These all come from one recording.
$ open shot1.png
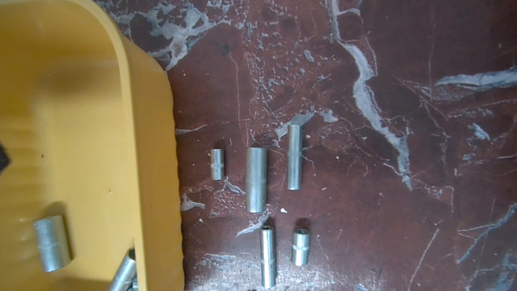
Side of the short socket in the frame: left.
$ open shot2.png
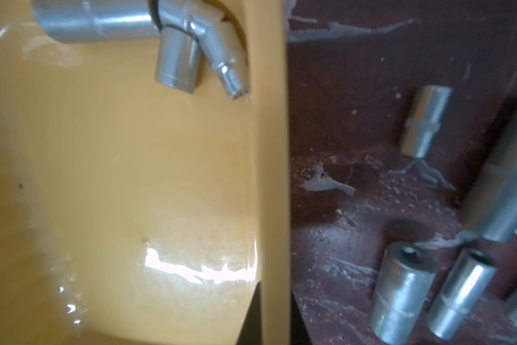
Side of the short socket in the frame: right.
